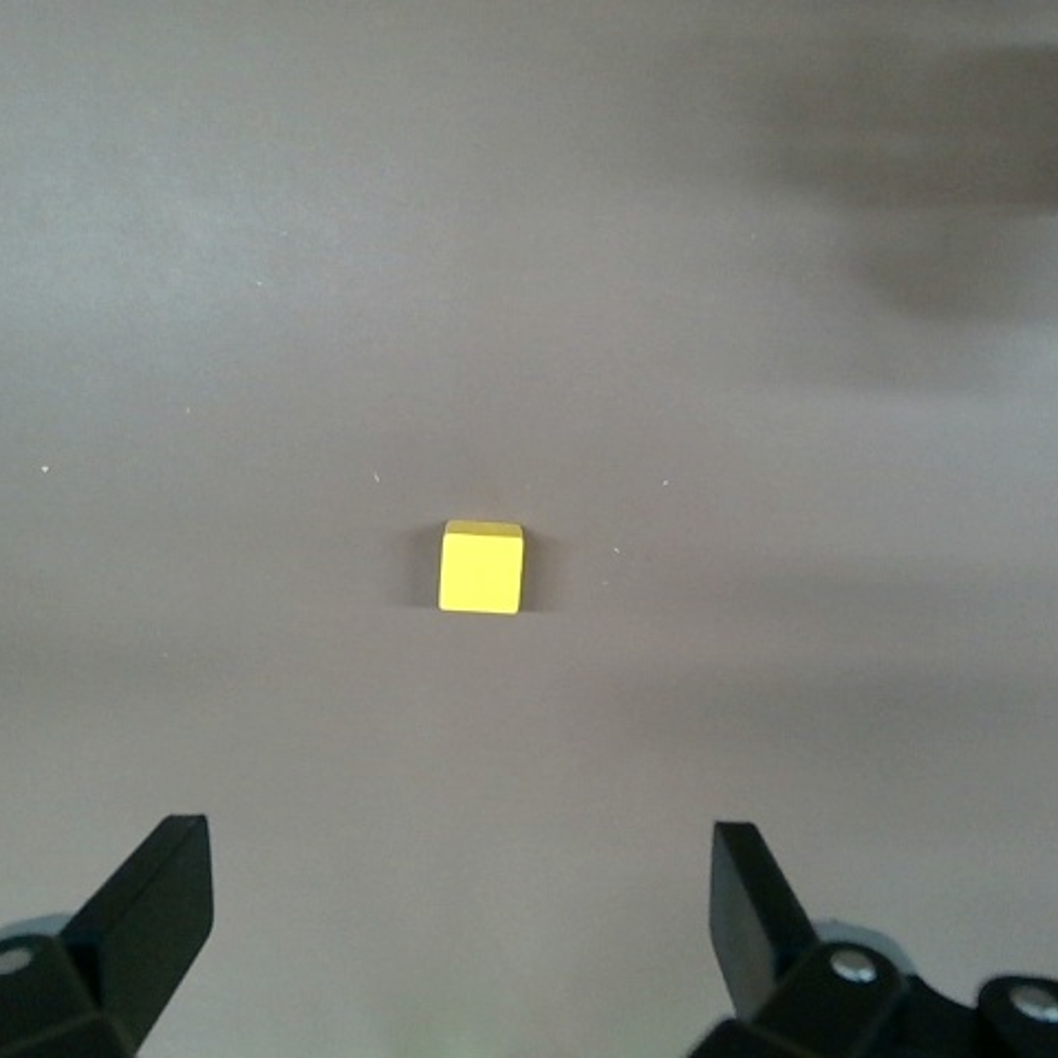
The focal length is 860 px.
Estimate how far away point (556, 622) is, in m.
0.591
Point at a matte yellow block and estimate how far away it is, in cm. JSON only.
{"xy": [483, 552], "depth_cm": 53.0}
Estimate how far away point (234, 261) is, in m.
0.542
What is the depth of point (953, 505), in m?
0.576
